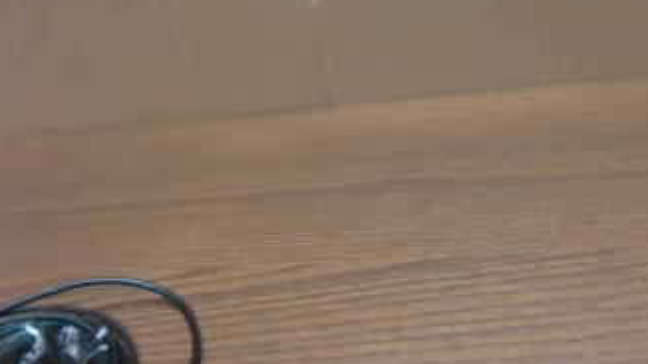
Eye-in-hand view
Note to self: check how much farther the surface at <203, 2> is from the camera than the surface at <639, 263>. 272 mm
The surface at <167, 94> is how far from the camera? 696 mm
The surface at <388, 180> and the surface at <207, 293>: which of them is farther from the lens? the surface at <388, 180>
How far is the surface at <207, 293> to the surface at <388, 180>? 161 mm
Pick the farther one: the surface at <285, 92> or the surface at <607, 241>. the surface at <285, 92>
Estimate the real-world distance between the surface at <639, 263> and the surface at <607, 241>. 27 mm
